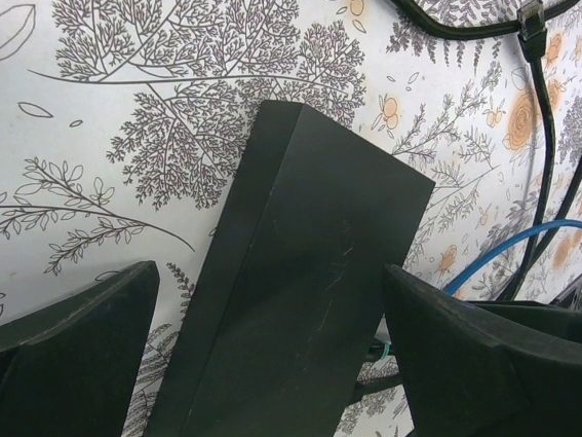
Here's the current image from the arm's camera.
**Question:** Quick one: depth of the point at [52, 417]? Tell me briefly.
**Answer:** Estimated at 77 millimetres.

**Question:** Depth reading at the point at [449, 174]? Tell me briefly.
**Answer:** Looks like 260 millimetres.

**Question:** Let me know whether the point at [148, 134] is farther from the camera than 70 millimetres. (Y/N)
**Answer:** Y.

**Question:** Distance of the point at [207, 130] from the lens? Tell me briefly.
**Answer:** I'd say 149 millimetres.

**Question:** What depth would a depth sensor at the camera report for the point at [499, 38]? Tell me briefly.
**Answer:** It's about 253 millimetres away.

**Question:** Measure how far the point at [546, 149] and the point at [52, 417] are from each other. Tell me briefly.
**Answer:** Around 371 millimetres, point to point.

